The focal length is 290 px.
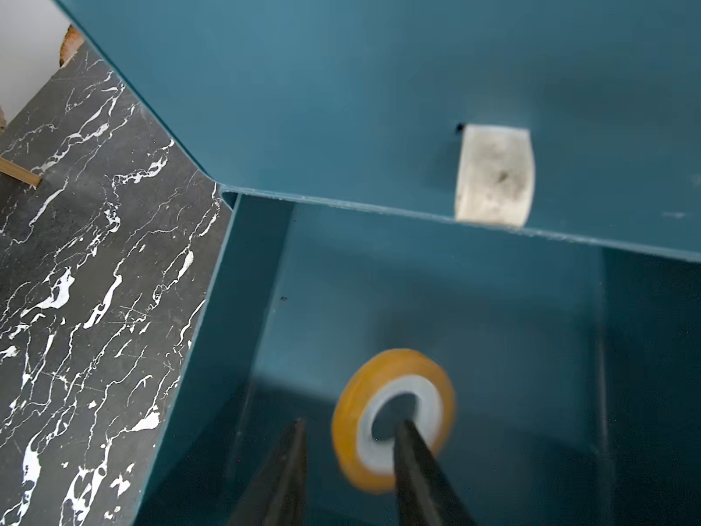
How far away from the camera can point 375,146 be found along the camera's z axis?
3.24 inches

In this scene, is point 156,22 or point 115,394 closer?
point 156,22

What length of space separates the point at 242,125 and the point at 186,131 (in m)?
0.022

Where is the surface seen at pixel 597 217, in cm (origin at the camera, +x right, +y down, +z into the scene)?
(7.1, -1.2, 8.5)

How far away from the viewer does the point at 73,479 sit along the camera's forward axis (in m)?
0.230

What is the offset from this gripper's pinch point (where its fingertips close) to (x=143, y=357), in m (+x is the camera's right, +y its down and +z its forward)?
(-0.183, 0.026, 0.164)

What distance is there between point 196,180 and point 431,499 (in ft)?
1.128

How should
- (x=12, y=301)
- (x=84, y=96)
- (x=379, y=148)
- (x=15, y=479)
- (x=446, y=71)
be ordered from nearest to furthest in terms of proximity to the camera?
(x=446, y=71), (x=379, y=148), (x=15, y=479), (x=12, y=301), (x=84, y=96)

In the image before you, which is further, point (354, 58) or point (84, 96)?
point (84, 96)

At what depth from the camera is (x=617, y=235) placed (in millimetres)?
90

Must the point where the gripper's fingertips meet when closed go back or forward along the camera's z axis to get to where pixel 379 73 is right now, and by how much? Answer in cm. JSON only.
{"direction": "back", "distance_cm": 3.1}

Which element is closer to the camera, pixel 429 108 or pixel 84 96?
pixel 429 108

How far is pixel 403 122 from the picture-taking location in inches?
2.86

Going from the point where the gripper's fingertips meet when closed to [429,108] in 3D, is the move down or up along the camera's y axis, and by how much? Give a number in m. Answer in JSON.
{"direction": "up", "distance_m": 0.085}

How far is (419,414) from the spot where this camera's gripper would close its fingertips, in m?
0.071

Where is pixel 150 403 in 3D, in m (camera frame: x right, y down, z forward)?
(-0.166, 0.109, 0.244)

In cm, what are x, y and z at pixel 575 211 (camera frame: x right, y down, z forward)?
(6.5, -1.4, 8.4)

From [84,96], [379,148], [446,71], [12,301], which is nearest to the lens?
[446,71]

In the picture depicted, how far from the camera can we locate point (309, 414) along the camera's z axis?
183 mm

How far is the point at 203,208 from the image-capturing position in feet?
1.008

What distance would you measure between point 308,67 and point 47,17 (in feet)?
2.194

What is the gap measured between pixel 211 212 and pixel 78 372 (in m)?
0.176

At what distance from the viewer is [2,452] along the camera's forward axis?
24.4cm

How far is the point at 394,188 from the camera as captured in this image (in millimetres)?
96

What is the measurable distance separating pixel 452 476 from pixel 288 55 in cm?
9.7

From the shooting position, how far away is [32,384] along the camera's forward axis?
262 millimetres
